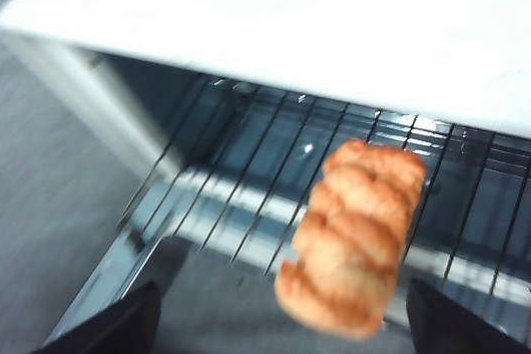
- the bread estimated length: 9.8 cm
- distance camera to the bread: 21.4 cm
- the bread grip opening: 5.2 cm
